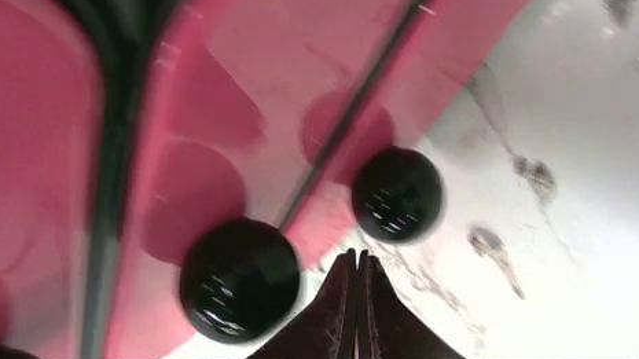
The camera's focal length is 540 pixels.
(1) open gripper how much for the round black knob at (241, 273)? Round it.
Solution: approx. 0.03 m
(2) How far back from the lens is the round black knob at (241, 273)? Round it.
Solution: approx. 0.12 m
